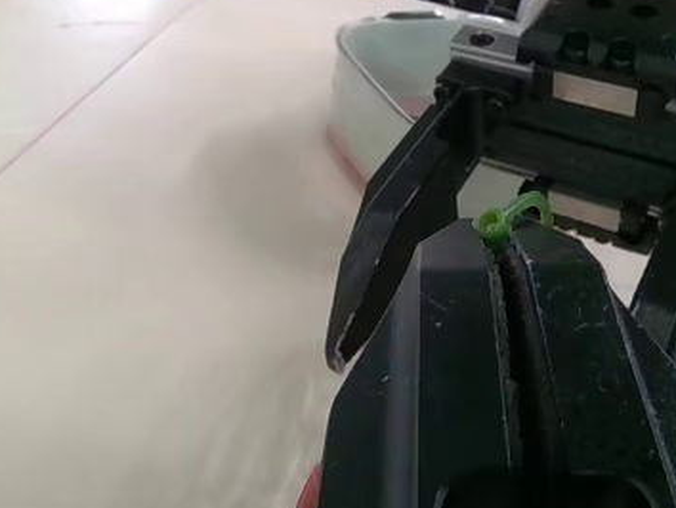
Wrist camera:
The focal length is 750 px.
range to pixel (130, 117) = 46.9 cm
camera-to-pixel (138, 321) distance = 34.5 cm
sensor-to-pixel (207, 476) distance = 29.2 cm
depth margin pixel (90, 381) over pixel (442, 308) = 24.8 cm
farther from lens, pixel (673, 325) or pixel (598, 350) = pixel (673, 325)
